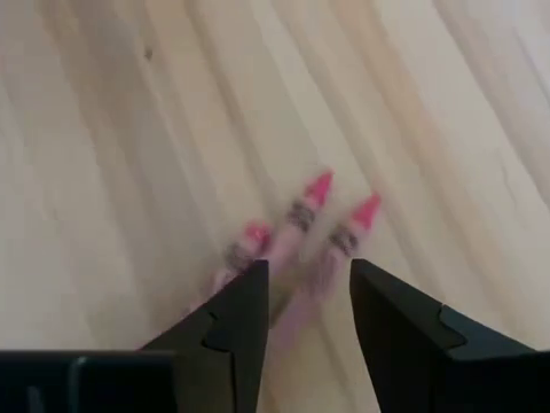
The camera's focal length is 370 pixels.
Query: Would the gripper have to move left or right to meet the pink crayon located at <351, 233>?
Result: Going by the photo, right.
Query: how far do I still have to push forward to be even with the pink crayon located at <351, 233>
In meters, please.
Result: 0.020 m along the approach axis.
